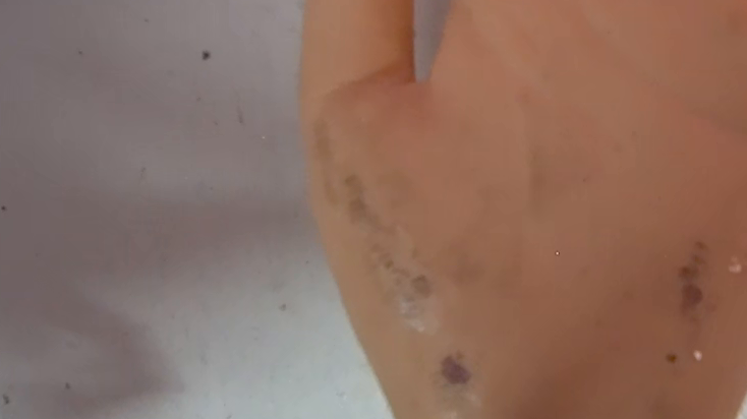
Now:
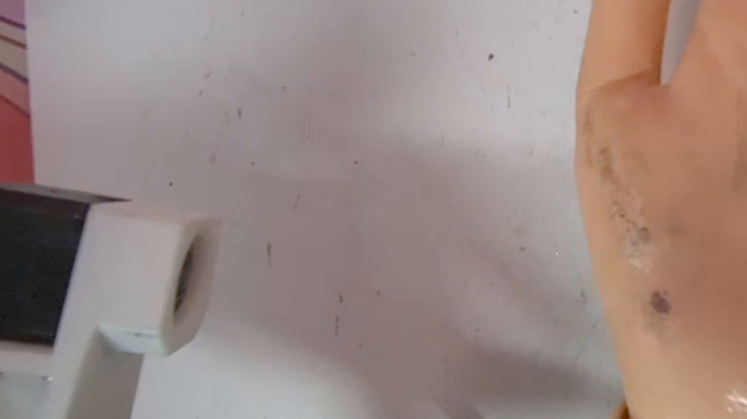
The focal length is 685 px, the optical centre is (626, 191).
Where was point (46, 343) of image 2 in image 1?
out of view
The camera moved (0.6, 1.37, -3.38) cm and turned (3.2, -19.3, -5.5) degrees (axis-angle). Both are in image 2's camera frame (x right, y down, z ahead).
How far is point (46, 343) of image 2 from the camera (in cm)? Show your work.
Same point in image 1: out of view, so can't triangulate
Depth ≈ 15.4 cm
